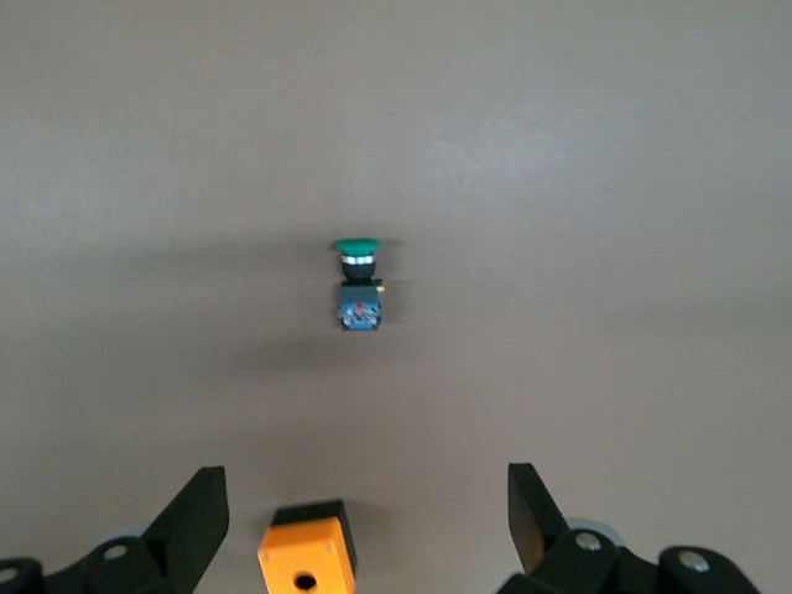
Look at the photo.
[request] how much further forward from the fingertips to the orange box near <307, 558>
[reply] The orange box near <307, 558>: 9.7 in.
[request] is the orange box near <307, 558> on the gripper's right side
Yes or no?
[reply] no
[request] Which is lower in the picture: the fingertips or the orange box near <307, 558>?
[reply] The orange box near <307, 558> is lower in the picture.
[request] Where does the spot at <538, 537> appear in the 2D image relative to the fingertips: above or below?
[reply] In the 2D image, the spot at <538, 537> is below the fingertips.
